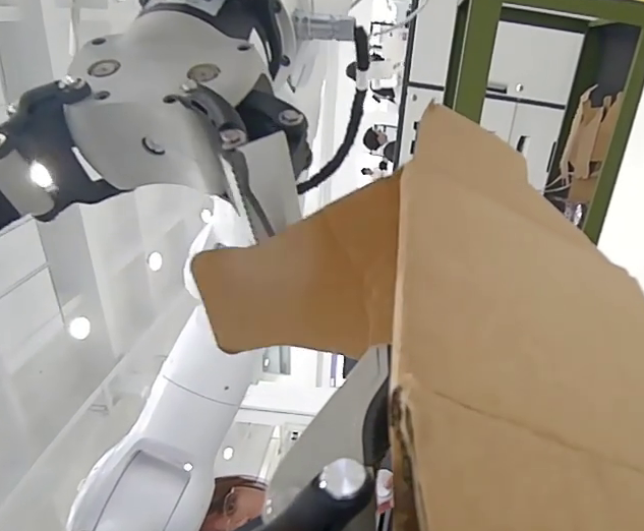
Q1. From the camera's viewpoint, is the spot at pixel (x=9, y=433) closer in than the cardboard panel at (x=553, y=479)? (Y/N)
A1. N

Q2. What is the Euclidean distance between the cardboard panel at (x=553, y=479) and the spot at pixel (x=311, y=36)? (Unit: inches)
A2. About 9.3 inches

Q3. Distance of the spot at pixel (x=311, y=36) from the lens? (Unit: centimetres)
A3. About 25.1 centimetres

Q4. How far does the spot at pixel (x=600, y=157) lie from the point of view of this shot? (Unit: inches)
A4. About 35.6 inches

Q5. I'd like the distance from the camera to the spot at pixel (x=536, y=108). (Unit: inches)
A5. About 60.9 inches

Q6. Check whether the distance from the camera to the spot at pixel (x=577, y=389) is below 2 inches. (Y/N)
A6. N

